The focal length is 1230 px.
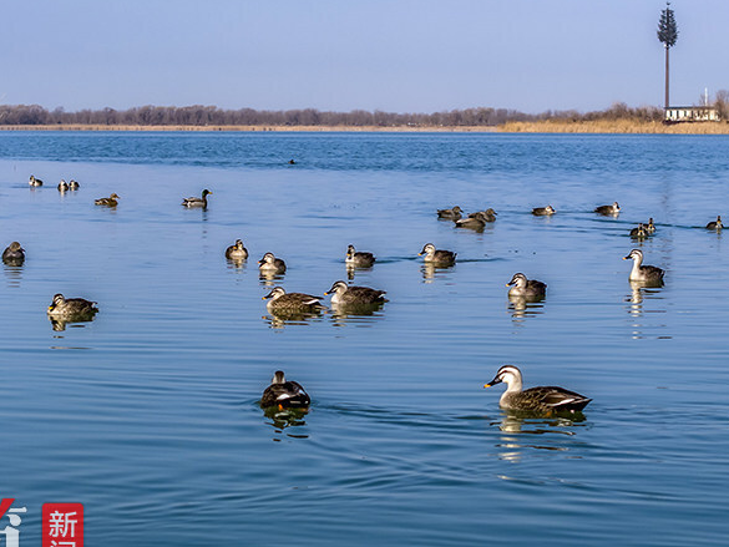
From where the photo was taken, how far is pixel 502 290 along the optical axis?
24.7m

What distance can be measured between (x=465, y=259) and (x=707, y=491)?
65.6 ft

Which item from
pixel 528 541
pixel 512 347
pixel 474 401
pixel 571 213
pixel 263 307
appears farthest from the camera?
pixel 571 213

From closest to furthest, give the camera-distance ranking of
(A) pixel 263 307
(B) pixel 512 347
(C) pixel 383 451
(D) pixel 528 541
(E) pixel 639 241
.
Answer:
(D) pixel 528 541 < (C) pixel 383 451 < (B) pixel 512 347 < (A) pixel 263 307 < (E) pixel 639 241

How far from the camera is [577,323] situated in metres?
20.4

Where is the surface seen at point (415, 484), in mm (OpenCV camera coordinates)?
(450, 1856, 10872)

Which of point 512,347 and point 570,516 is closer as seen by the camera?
point 570,516

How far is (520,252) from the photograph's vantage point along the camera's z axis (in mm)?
32362

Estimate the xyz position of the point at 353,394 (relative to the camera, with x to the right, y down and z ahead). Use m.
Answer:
(-0.13, 1.42, 14.51)

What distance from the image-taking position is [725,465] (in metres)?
11.5

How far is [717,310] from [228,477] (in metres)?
13.1

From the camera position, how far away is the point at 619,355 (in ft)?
56.4

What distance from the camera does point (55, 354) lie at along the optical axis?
17113mm

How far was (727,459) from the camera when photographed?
11.7 metres

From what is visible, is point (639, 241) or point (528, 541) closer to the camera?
point (528, 541)

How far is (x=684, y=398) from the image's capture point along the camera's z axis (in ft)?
47.1

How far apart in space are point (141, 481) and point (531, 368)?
7010 mm

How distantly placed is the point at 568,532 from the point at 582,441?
113 inches

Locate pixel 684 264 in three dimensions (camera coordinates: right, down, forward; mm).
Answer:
(7773, -212, 29886)

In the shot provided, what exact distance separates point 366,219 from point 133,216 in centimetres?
830

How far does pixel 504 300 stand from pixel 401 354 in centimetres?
609

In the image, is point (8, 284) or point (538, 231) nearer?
point (8, 284)

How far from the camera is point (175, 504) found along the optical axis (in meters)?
10.2
